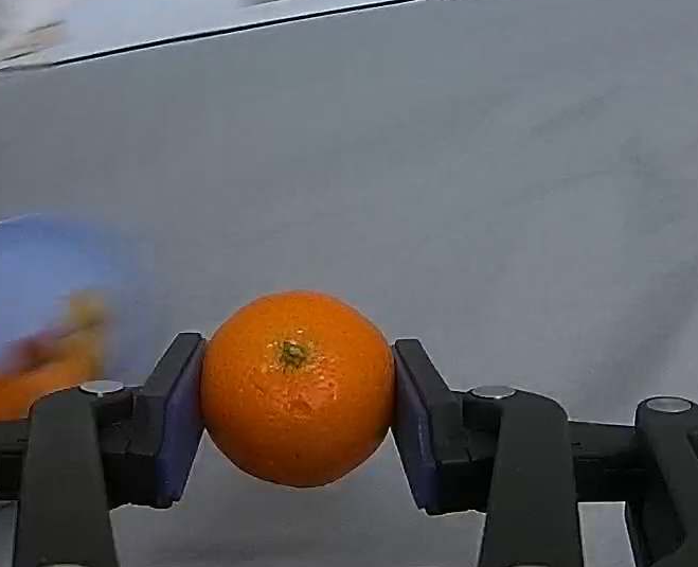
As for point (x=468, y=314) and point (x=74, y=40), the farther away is point (x=74, y=40).
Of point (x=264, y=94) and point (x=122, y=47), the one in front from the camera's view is point (x=264, y=94).
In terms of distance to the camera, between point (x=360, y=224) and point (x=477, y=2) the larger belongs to point (x=477, y=2).
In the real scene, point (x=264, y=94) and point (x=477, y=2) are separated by 160 mm, point to point.
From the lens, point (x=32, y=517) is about 69 mm away.
